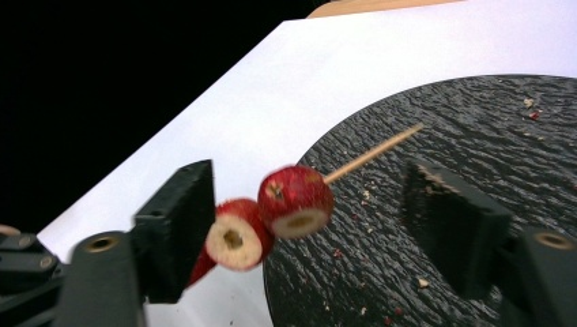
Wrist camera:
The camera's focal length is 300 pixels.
**How far is point (170, 240) from where the picture was taken (centimetres)?**
The distance between the camera and point (170, 240) comes out to 6.9 cm.

**Say which is more distant from the camera: point (185, 277) or point (308, 81).**
In this photo, of point (185, 277) and point (308, 81), the more distant one is point (308, 81).

**dist point (170, 240) to point (301, 38) (centimetres)?**
Point (170, 240) and point (301, 38) are 42.6 cm apart.

**Please tell me the depth of point (576, 86) as seen from the camera. (Unit: centimetres)**
The z-distance from the camera to point (576, 86) is 15.6 cm.

**Which is farther away in this picture, point (301, 38) or point (266, 307)?**
Of the two, point (301, 38) and point (266, 307), the farther is point (301, 38).

